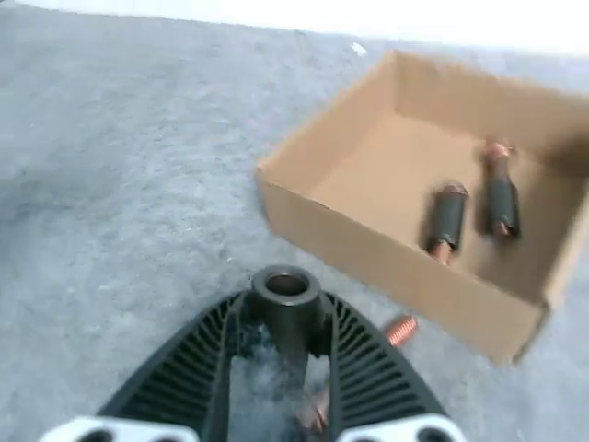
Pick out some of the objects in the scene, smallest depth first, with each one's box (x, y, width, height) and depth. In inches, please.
- copper threaded rod: [430, 241, 22, 24]; 8.7 in
- copper and black cylinder: [427, 182, 41, 82]; 8.7 in
- copper and black cylinder: [486, 141, 35, 98]; 9.0 in
- copper threaded rod: [493, 222, 18, 16]; 9.0 in
- copper threaded rod: [485, 140, 29, 38]; 10.4 in
- cardboard box: [257, 52, 332, 309]; 10.9 in

